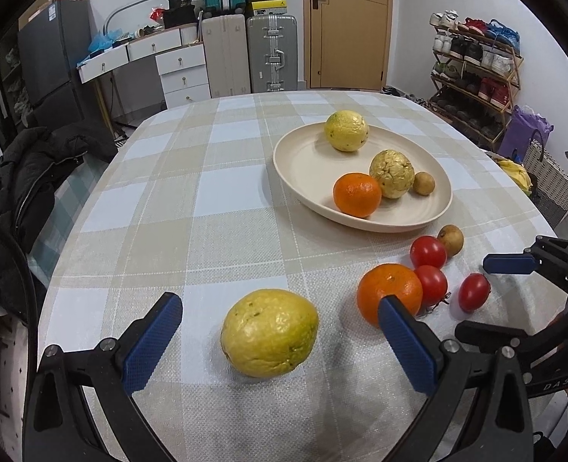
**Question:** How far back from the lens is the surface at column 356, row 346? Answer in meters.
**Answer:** 0.163

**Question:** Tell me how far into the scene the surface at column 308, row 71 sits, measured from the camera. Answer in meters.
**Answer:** 2.807

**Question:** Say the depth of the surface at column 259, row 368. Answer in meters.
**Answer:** 0.118

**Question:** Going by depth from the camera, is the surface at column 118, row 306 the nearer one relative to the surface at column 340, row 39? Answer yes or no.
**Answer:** Yes

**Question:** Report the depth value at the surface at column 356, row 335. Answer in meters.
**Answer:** 0.169

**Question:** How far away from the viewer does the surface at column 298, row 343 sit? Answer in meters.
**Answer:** 0.124

